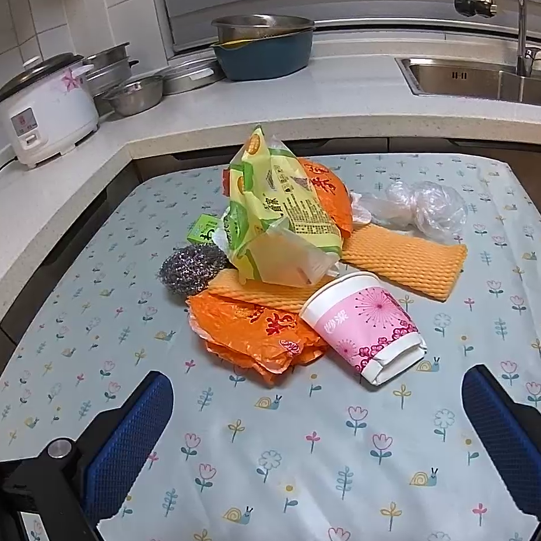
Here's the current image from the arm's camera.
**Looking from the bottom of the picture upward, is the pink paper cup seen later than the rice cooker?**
no

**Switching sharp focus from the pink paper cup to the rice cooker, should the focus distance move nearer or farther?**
farther

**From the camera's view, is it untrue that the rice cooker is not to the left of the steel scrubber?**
yes

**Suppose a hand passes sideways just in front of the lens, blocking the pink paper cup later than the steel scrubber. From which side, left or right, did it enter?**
left

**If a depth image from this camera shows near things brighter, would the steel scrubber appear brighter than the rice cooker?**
yes

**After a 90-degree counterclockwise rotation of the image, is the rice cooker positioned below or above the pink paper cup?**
below

